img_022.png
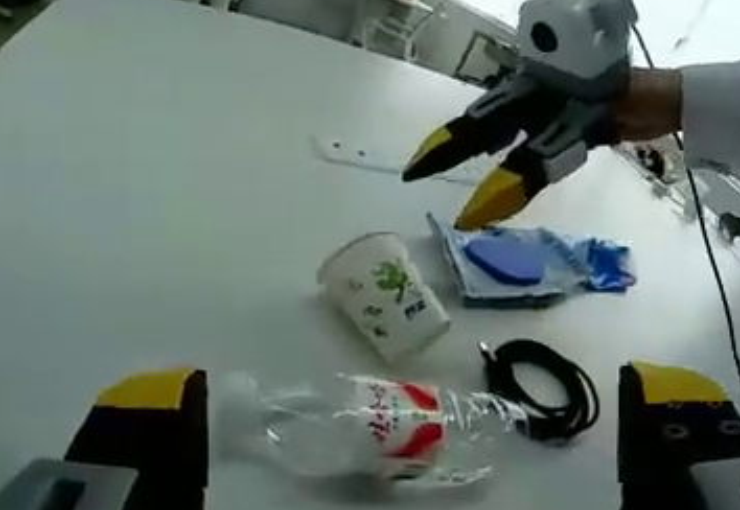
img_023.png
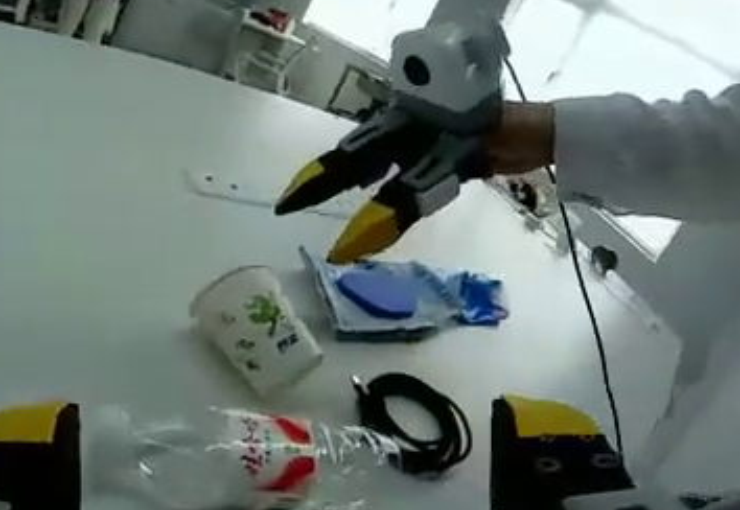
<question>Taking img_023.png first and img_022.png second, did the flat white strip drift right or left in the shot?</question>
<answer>right</answer>
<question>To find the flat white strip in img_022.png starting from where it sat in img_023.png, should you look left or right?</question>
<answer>right</answer>
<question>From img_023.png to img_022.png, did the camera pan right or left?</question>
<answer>left</answer>
